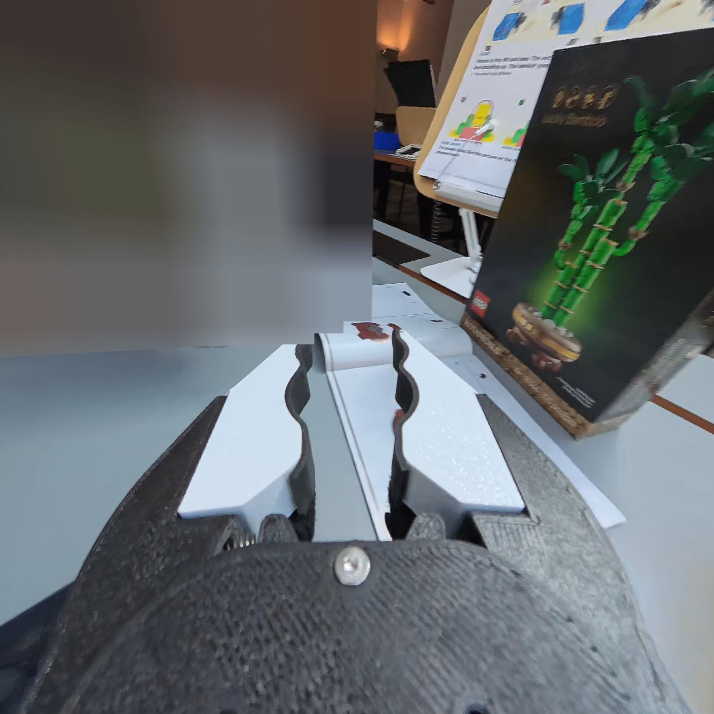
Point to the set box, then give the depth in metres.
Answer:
(602,216), 0.220 metres

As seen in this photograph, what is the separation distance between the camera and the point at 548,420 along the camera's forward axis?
0.285 meters

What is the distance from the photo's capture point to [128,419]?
0.806 ft

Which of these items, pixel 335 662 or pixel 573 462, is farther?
pixel 573 462

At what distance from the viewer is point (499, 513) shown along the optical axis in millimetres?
62

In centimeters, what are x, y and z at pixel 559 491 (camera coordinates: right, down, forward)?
(4.4, 2.9, 6.5)

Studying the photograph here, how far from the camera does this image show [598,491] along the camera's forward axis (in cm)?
23.0

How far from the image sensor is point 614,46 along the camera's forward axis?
7.83 inches

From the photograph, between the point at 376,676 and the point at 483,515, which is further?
the point at 483,515

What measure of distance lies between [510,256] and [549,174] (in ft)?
0.240

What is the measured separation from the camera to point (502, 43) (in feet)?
1.222

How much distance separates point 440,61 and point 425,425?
6251mm

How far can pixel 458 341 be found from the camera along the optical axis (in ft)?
1.156

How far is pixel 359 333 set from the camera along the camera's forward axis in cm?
33.4

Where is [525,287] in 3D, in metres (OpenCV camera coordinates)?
(0.165, -0.068, 0.292)

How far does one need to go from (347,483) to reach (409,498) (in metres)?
0.158

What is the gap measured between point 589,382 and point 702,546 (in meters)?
0.126

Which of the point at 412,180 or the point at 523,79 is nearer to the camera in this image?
the point at 523,79

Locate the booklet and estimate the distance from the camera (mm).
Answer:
[363,405], 278 mm
